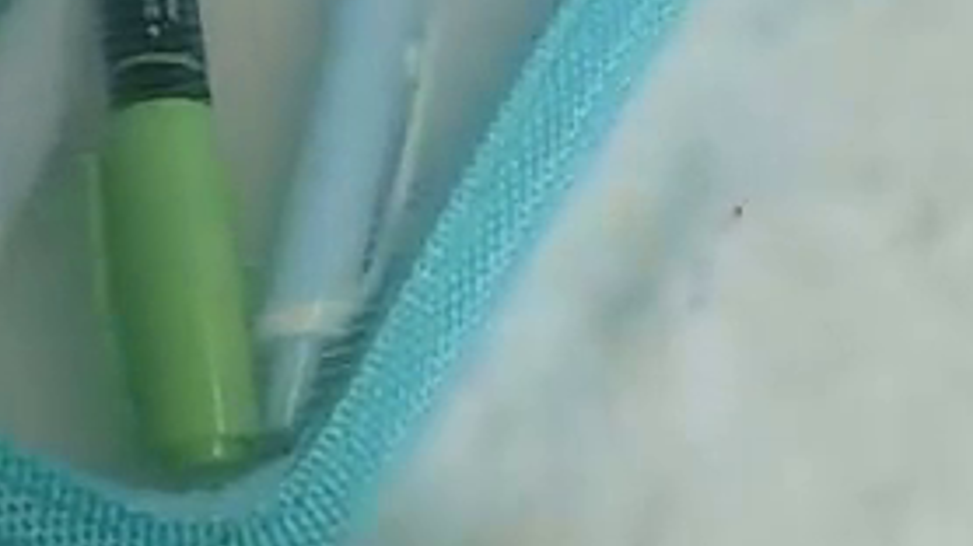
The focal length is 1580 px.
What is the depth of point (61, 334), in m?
0.184
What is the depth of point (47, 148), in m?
0.192
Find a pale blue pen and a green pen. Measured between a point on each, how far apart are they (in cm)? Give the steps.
Pale blue pen: pixel (362, 120), depth ≈ 19.7 cm
Green pen: pixel (162, 180), depth ≈ 18.1 cm
Gap in the image plane ≈ 2.2 cm
Depth gap = 19.7 − 18.1 = 1.6 cm
Straight-line distance = √(gap in the image plane² + depth gap²) = √(2.2² + 1.6²) = 2.7 cm
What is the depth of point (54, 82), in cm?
19.5
